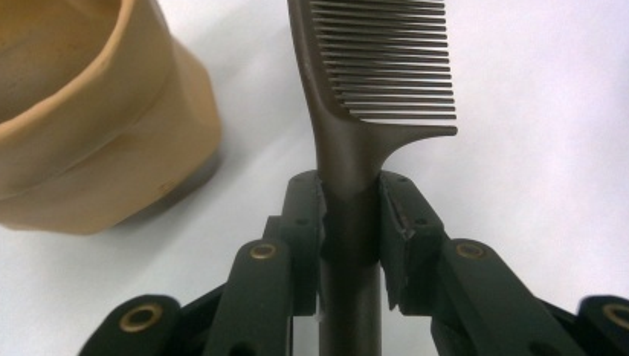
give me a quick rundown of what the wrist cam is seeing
A dark comb sits upright in the frame with its handle between two black gripper fingers. A tan, cup-like container is partly visible at the upper left. The background is a plain whitish surface.

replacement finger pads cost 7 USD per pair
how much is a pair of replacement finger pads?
7 USD

What's the extra depth of the spot at pixel (501,124) beyond the comb seen at (377,74)? Report lengths in mm. Number only.
84

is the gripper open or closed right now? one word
Closed

The spot at pixel (493,54): less than 300 mm from camera?
yes

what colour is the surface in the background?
whitish, pale grey

How far from the camera would you say the cup seen at (86,119) is? Report lengths in mm. Number only.
66

